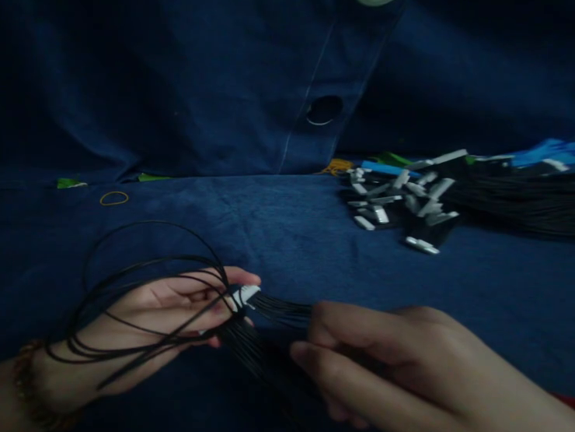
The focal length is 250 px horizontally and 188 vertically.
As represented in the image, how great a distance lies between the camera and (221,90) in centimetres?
31.5

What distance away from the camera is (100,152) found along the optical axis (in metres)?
0.326

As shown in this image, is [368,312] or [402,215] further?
[402,215]

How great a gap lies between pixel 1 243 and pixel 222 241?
0.269m

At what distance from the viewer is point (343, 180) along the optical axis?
1.601 ft

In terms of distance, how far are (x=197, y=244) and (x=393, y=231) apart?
237 millimetres

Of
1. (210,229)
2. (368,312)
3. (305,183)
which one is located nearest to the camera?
(368,312)

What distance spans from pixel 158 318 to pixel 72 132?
15.56 inches

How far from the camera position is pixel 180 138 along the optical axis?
0.336 m

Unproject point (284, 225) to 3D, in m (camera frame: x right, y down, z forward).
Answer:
(-0.005, 0.016, 0.342)

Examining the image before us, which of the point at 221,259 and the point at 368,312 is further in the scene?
the point at 221,259

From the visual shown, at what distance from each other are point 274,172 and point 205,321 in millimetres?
352

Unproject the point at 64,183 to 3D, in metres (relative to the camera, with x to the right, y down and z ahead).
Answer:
(-0.361, -0.074, 0.316)

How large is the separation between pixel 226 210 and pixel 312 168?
0.621 ft

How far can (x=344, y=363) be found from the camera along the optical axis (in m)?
0.128

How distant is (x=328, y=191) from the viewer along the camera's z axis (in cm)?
44.6

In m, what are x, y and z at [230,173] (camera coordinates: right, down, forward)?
(-0.092, -0.095, 0.414)

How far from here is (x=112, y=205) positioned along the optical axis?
0.989 feet

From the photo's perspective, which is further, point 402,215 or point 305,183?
point 305,183

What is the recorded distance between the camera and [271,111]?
373 mm

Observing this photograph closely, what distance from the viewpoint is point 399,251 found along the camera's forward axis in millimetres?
335

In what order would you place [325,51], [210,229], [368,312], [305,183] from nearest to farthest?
[368,312] → [210,229] → [325,51] → [305,183]

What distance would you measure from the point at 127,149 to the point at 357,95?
35.0cm
